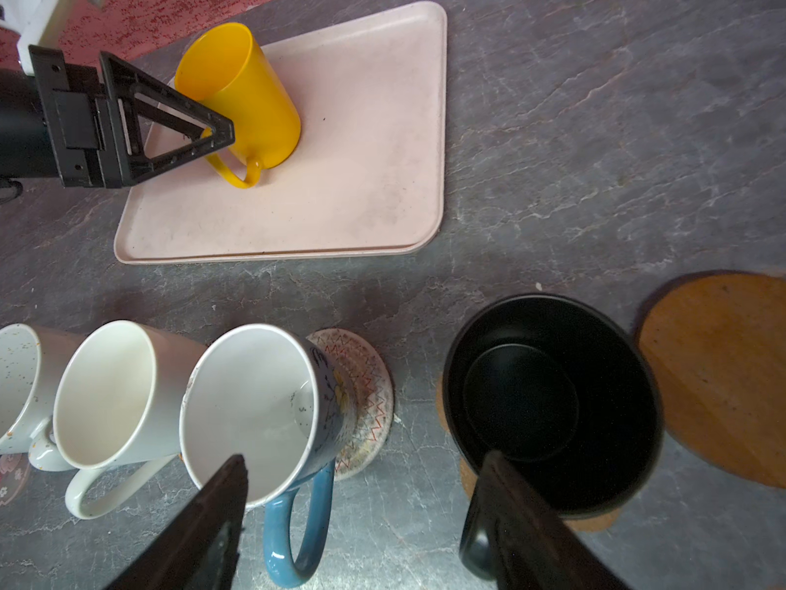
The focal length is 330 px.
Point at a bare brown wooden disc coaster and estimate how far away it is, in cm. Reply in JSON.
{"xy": [741, 377], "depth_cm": 18.6}
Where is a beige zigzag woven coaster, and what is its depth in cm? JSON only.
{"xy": [368, 398], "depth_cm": 25.2}
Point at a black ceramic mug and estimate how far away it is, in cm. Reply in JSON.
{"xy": [552, 398], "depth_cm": 21.4}
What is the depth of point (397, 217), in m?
0.29
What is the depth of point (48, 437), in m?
0.23
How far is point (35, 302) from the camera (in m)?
0.43
